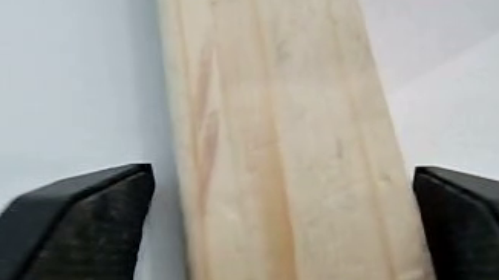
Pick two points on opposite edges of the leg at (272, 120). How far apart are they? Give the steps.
Real span ≈ 4.0 cm
Opposite edges: (174, 136), (386, 102)
Apparent span = √((386 − 174)² + (136 − 102)²) = 215 px
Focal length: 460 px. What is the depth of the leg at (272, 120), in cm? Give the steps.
Depth = focal length × real span / apparent span = 460 × 4.0 / 215 = 8.6 cm
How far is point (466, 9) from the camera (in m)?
0.121
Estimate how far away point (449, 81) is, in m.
0.113
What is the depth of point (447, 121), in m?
0.110
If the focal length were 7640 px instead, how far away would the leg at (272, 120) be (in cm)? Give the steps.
Depth = focal length × real span / apparent span = 7640 × 4.0 / 215 = 142.1 cm
